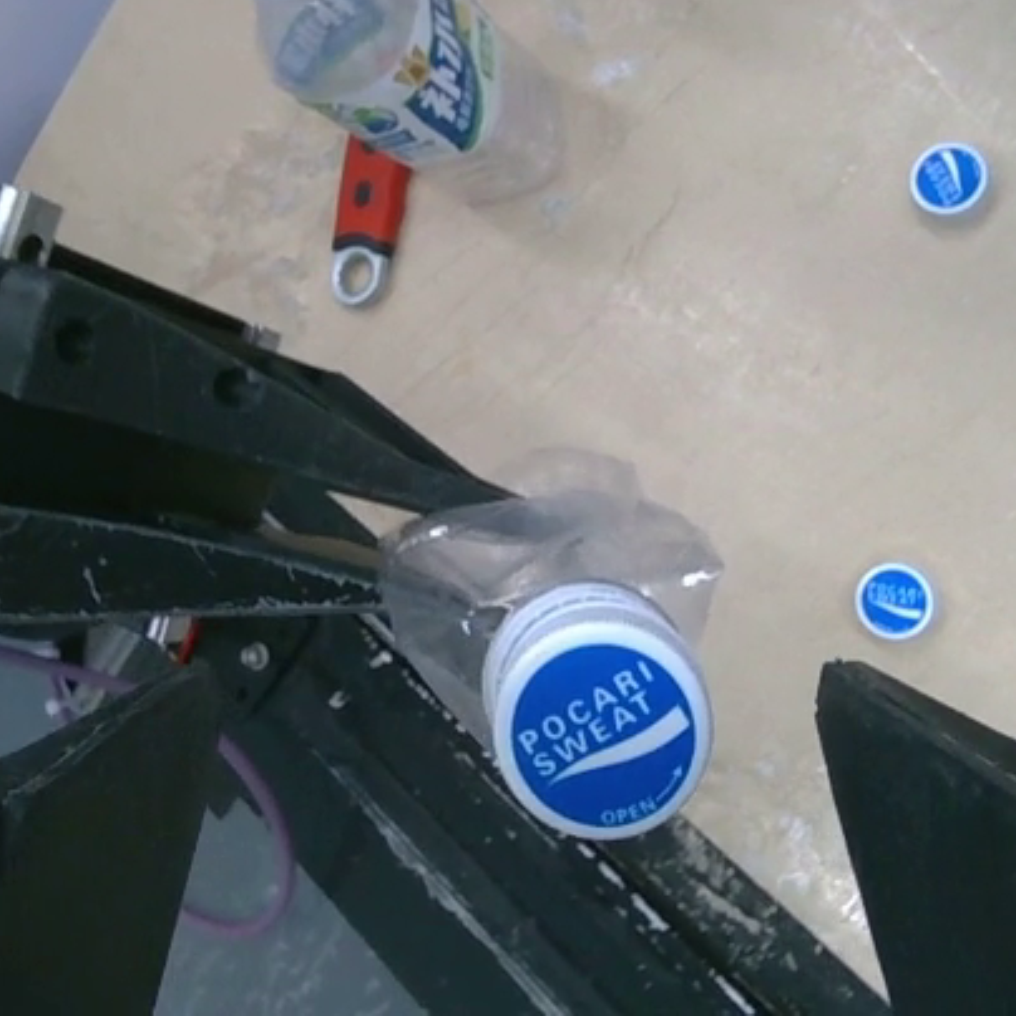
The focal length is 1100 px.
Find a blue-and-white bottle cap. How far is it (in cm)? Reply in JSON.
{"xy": [592, 690], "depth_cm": 14.2}
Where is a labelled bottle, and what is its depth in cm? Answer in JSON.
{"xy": [386, 49], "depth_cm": 39.5}
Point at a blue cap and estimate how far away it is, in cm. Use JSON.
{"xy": [949, 179], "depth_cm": 42.9}
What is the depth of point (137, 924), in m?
0.111
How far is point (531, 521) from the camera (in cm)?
19.5
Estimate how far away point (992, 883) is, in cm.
9.2
